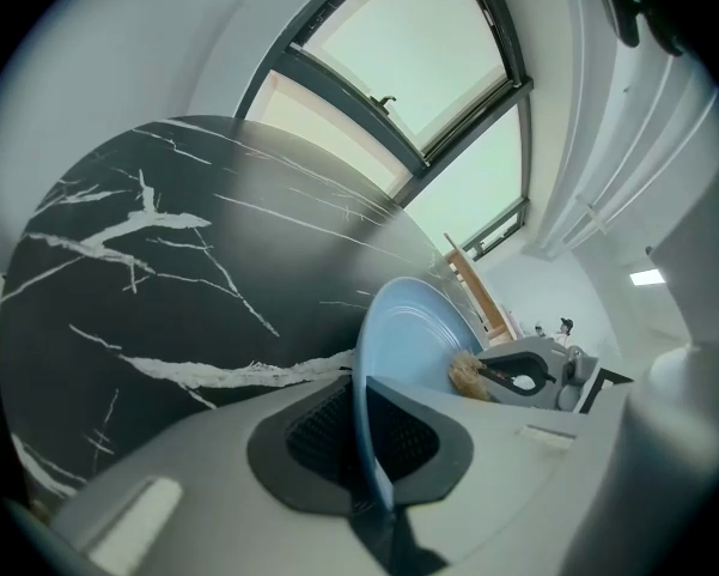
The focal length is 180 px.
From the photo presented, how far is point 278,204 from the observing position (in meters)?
0.170

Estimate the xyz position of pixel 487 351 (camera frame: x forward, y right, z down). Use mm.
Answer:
(188, 157, 77)

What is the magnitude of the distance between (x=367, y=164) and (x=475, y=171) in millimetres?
888

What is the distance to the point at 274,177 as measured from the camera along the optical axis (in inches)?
7.67

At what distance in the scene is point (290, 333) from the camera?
0.346 feet

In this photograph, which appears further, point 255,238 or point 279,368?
point 255,238

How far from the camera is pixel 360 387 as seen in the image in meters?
0.098

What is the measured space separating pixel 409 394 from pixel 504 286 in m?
3.824

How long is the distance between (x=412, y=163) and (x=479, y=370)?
40.73 inches

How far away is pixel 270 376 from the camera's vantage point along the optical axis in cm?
8.4

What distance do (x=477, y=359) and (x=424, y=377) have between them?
90 mm

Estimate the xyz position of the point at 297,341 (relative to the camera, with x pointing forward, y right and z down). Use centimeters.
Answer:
(10.6, -3.9, 3.4)

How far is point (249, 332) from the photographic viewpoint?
0.089 m

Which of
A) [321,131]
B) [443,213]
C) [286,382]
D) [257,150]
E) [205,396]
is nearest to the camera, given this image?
[205,396]

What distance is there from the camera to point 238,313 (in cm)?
9.0

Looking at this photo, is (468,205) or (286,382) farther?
(468,205)

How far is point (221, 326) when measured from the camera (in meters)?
0.080
